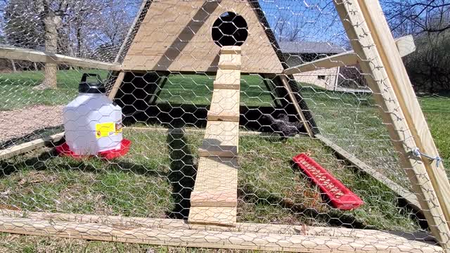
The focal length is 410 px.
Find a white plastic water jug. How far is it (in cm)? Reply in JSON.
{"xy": [92, 120], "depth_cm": 207.1}
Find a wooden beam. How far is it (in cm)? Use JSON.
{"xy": [349, 57], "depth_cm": 164.0}
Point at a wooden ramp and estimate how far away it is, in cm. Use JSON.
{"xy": [219, 149], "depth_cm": 174.9}
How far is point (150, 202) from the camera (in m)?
1.68
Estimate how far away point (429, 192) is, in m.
1.39
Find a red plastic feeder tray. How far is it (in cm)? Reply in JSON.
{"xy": [102, 154], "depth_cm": 208.5}
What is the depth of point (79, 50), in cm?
222.3
